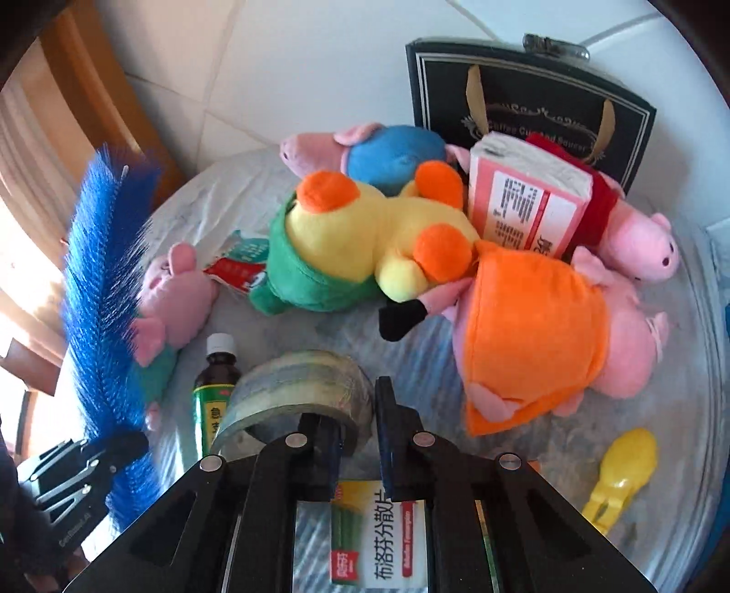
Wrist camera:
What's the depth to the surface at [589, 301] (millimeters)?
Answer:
Roughly 121 mm.
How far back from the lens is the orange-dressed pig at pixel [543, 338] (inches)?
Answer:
It's 4.9 in away.
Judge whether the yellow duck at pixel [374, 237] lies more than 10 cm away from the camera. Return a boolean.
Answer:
True
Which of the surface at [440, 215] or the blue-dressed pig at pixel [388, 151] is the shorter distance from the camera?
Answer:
The surface at [440, 215], by the look of it.
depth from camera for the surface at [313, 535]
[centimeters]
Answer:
15.0 cm or so.
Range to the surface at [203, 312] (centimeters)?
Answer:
Depth: 23.1 cm.
